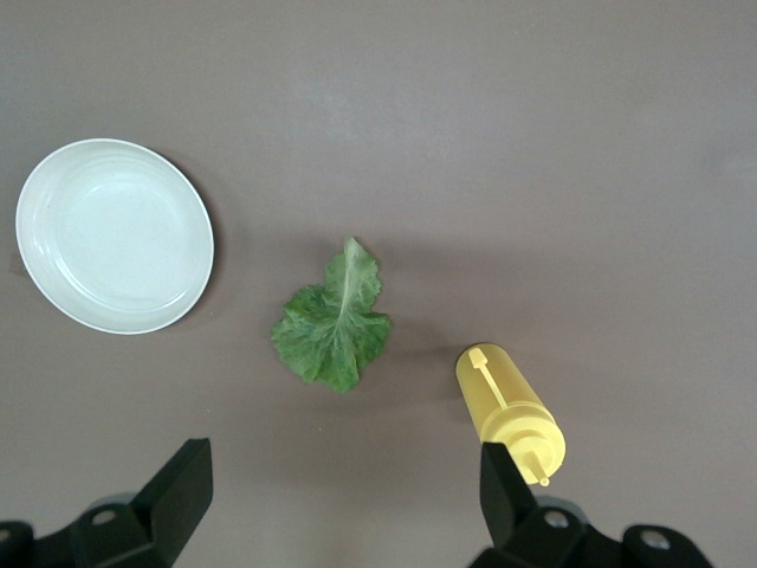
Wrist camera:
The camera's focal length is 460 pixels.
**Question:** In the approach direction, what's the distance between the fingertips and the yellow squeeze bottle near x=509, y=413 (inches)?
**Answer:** 7.5

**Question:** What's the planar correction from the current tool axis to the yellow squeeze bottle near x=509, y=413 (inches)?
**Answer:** right 4.5; down 2.5

